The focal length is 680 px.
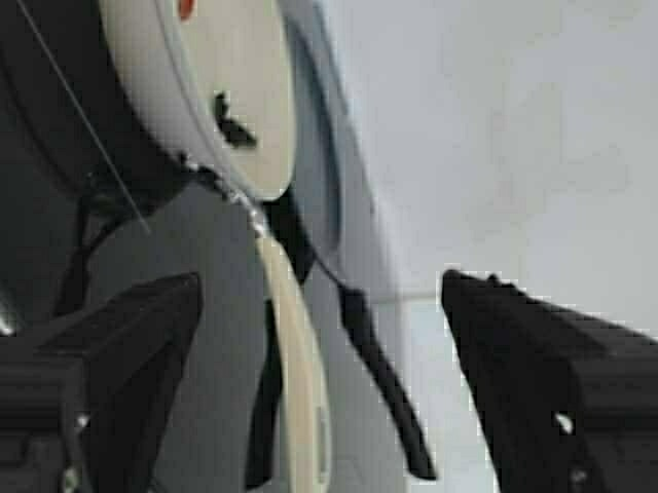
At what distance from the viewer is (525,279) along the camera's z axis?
86.3 cm
